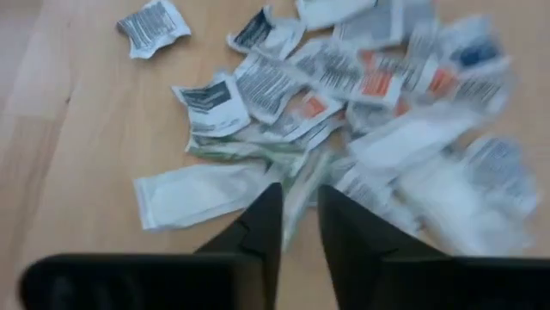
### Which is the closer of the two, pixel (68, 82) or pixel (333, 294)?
pixel (333, 294)

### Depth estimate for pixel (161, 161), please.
19.4 centimetres

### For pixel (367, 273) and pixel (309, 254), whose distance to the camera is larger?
pixel (309, 254)

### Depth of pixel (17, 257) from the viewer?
17.7 centimetres

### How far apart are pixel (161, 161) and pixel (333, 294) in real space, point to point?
14.4 centimetres

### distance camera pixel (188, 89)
20.5 centimetres

